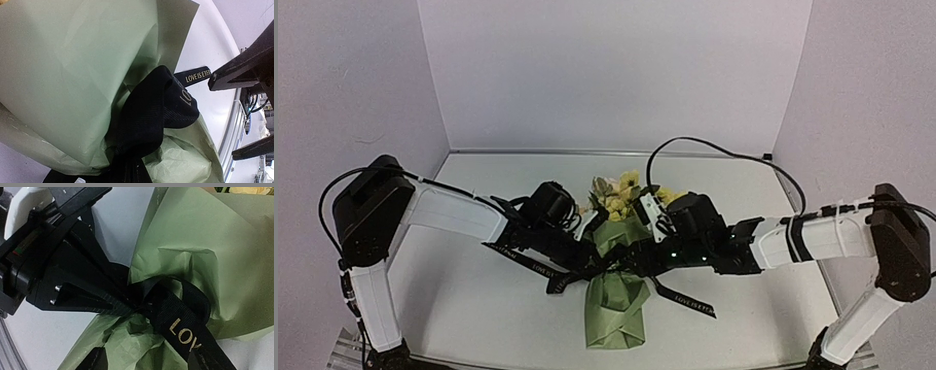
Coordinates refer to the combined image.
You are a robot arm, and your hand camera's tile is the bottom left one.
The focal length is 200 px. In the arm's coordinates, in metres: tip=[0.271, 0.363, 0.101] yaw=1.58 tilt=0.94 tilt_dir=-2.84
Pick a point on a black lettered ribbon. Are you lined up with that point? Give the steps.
Black lettered ribbon: at (185, 326)
Spot straight below the gripper: (186, 347)
Error right in the picture ~ 0.013 m
Error up in the picture ~ 0.017 m
Picture right, in the arm's axes = (cos(yaw), sin(yaw)) = (cos(1.58), sin(1.58)) = (-0.009, 1.000)
Picture up, in the arm's axes = (-sin(yaw), cos(yaw)) = (-1.000, -0.009)
Move = error right * picture right + error up * picture up = 0.013 * (-0.009, 1.000) + 0.017 * (-1.000, -0.009) = (-0.017, 0.013) m
New position = tip + move = (0.271, 0.363) + (-0.017, 0.013) = (0.254, 0.376) m
Length of the move = sqrt((-0.017)**2 + 0.013**2) = 0.021 m
Lined up (within 0.02 m)? 0.021 >= 0.02, so no
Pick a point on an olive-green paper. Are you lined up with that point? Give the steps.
Olive-green paper: at (236, 268)
Spot straight below the gripper: (186, 347)
Error right in the picture ~ 0.048 m
Error up in the picture ~ 0.045 m
Picture right, in the arm's axes = (cos(yaw), sin(yaw)) = (cos(1.58), sin(1.58)) = (-0.009, 1.000)
Picture up, in the arm's axes = (-sin(yaw), cos(yaw)) = (-1.000, -0.009)
Move = error right * picture right + error up * picture up = 0.048 * (-0.009, 1.000) + 0.045 * (-1.000, -0.009) = (-0.045, 0.048) m
New position = tip + move = (0.271, 0.363) + (-0.045, 0.048) = (0.226, 0.411) m
Length of the move = sqrt((-0.045)**2 + 0.048**2) = 0.066 m
Lined up (within 0.02 m)? 0.066 >= 0.02, so no
